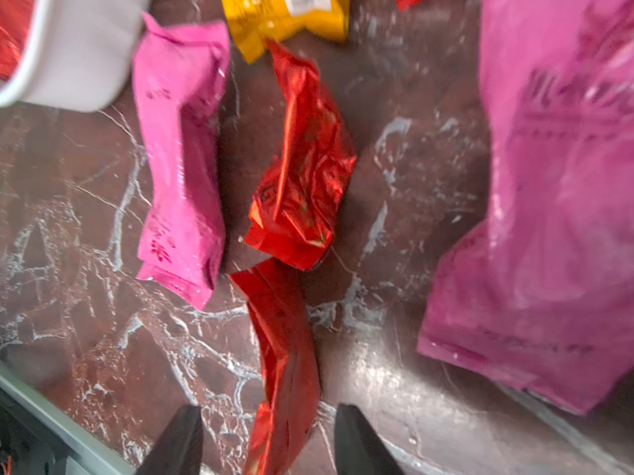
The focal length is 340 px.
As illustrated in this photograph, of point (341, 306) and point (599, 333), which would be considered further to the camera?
point (341, 306)

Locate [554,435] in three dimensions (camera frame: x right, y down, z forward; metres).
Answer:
(0.081, 0.064, 0.135)

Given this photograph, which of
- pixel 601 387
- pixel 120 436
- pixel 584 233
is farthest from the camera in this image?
pixel 120 436

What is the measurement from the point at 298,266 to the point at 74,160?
214 millimetres

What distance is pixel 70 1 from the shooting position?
0.152m

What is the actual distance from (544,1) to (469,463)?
145 millimetres

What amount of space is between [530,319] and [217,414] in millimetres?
165

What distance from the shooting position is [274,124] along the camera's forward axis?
0.172m

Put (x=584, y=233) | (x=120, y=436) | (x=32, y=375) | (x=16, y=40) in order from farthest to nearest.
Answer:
(x=32, y=375) > (x=120, y=436) > (x=16, y=40) > (x=584, y=233)

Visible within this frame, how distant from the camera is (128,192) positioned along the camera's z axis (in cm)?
21.5

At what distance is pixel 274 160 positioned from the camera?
17.0 cm

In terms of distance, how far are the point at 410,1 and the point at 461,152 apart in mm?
61

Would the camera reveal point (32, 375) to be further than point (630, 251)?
Yes

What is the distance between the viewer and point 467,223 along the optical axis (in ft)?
0.465

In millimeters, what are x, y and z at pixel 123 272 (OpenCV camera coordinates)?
(-136, 23, 219)

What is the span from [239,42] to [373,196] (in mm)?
92

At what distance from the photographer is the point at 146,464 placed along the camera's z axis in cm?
6.8

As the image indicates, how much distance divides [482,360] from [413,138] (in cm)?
8.2

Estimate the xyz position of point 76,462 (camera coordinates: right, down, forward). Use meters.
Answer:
(-0.189, 0.166, 0.244)

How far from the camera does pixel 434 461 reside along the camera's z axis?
5.90 inches

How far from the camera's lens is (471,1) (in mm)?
139

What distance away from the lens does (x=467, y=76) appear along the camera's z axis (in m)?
0.140

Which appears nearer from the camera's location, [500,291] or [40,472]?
[500,291]
